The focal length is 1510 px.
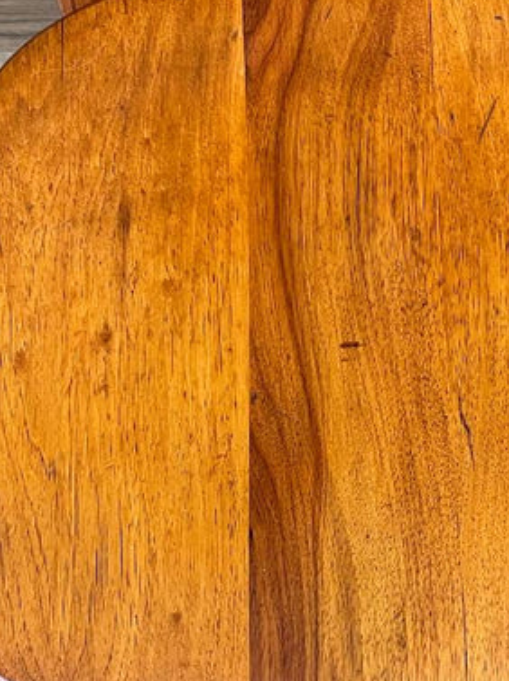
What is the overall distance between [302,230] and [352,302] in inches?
2.1

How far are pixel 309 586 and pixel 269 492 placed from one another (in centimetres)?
5

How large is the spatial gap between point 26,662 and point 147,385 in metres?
0.16

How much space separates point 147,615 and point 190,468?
3.1 inches

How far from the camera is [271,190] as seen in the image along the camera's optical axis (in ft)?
2.82

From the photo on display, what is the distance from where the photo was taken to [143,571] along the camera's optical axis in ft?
2.52

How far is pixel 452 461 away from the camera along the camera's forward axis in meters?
0.78

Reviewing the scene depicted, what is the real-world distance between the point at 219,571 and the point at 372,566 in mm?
77

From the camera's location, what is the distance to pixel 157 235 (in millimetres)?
851

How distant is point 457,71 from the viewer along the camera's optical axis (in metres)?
0.87

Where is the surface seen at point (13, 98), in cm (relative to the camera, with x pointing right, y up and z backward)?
(-14, 14, -90)

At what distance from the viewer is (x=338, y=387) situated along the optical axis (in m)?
0.81

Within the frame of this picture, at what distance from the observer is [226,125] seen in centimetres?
87

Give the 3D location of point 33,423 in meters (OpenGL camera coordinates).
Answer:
(-0.12, -0.04, -0.81)

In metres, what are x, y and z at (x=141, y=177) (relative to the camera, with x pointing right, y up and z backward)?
(-0.06, 0.09, -0.86)

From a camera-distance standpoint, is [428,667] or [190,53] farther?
[190,53]

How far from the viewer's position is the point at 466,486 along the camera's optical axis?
0.77 m

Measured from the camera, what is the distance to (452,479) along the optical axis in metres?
0.78

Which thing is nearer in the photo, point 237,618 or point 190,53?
point 237,618

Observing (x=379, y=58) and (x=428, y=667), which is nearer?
(x=428, y=667)

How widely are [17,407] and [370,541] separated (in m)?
0.20
